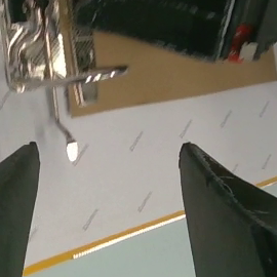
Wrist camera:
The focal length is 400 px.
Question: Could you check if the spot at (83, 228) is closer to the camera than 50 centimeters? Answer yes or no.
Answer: yes

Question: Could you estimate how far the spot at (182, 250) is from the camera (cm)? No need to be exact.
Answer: Roughly 30 centimeters from the viewpoint.

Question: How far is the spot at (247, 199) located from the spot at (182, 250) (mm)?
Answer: approx 217 millimeters

